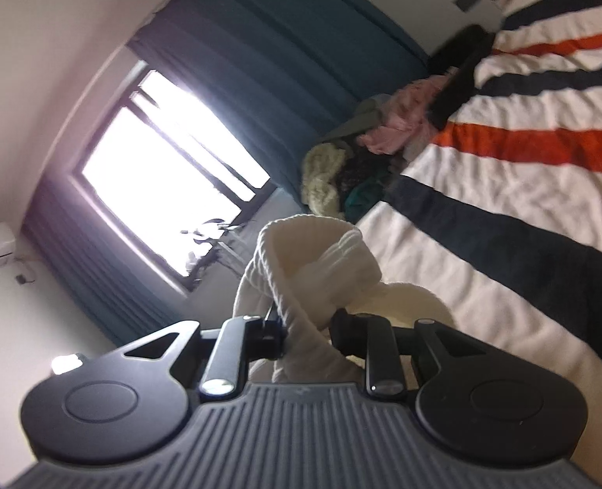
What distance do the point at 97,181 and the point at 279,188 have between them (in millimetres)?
1570

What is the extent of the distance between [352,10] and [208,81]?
111.4cm

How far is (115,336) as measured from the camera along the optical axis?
1954 mm

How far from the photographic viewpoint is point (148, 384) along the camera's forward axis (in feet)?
0.184

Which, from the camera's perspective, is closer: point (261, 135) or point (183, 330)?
point (183, 330)

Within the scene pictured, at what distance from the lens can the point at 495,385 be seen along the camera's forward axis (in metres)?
0.051

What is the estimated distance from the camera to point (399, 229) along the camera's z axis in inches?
22.00

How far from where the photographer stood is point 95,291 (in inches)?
74.71

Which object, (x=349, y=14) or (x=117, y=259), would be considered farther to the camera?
(x=117, y=259)

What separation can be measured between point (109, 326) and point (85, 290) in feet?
1.153

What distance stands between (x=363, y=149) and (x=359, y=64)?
72.8 centimetres

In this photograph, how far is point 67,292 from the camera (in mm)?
1894

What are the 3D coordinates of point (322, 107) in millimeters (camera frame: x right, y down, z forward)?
(130, -841, 1652)

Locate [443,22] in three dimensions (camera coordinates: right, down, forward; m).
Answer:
(0.846, -1.317, 1.193)

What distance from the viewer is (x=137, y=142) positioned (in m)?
1.902

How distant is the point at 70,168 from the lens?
1827 millimetres

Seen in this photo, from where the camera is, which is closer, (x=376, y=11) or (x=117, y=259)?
(x=376, y=11)

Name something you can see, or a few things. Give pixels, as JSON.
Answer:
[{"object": "cream sweater", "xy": [315, 261]}]
